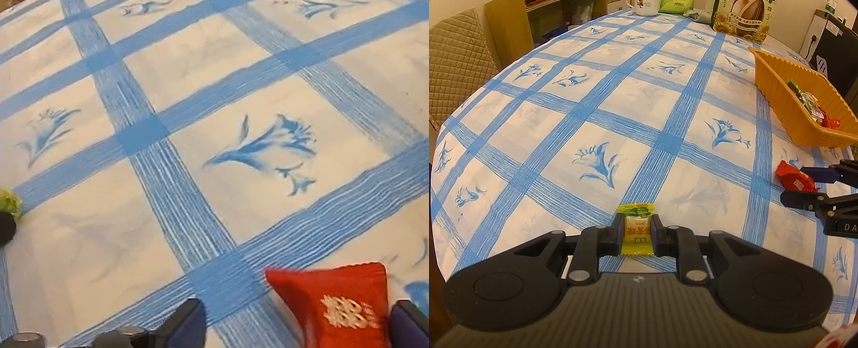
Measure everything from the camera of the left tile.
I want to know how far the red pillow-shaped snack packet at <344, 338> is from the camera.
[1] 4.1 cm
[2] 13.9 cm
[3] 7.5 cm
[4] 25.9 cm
[2]
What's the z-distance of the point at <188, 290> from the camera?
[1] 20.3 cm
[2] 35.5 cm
[1]
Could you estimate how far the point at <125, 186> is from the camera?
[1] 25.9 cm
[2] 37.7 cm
[1]
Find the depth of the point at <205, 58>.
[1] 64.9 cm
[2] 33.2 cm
[2]
